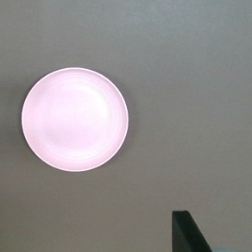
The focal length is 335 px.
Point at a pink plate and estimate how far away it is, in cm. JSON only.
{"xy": [75, 120], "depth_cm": 63.5}
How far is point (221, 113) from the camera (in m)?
0.641
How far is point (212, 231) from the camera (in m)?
0.680
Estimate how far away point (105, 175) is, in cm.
66.2
